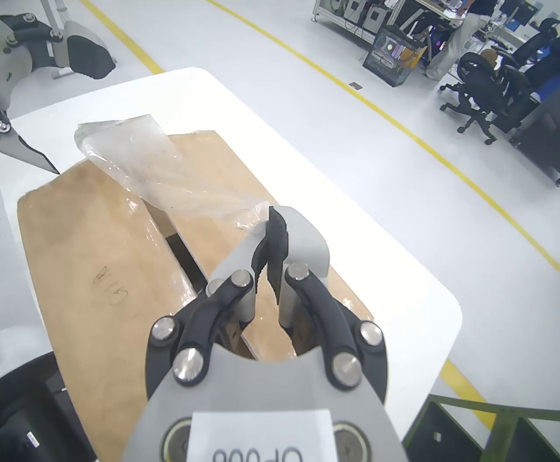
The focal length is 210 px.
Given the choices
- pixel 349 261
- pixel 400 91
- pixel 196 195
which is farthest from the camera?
pixel 400 91

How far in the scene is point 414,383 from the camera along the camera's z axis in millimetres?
327

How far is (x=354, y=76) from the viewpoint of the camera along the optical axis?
2.08 meters

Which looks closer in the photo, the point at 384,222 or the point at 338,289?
the point at 338,289

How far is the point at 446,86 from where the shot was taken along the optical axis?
2.36 m

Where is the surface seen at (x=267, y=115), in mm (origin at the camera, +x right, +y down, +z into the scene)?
(-31, -815, 1539)

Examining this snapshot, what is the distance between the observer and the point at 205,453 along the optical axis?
0.04 m

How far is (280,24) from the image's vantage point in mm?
2375

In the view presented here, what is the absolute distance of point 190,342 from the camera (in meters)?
0.06

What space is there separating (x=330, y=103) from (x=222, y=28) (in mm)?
1465

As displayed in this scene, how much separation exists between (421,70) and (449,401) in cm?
365.1

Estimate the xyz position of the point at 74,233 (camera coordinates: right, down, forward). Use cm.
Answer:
(-18.4, 0.8, 18.9)

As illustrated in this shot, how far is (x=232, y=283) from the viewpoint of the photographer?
0.08 meters

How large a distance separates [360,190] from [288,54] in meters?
1.69

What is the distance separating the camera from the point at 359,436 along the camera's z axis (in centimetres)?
4.8

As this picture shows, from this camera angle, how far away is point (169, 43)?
176.5cm

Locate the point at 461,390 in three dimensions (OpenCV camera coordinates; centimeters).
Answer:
(93.2, 80.6, 90.6)

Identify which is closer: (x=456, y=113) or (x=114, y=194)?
(x=114, y=194)

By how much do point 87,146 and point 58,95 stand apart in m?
1.82

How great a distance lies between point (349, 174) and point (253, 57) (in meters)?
1.50

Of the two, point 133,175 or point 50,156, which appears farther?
point 50,156

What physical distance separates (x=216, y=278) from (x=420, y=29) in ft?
11.02

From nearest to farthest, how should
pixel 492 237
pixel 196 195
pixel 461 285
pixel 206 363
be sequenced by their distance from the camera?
pixel 206 363, pixel 196 195, pixel 461 285, pixel 492 237
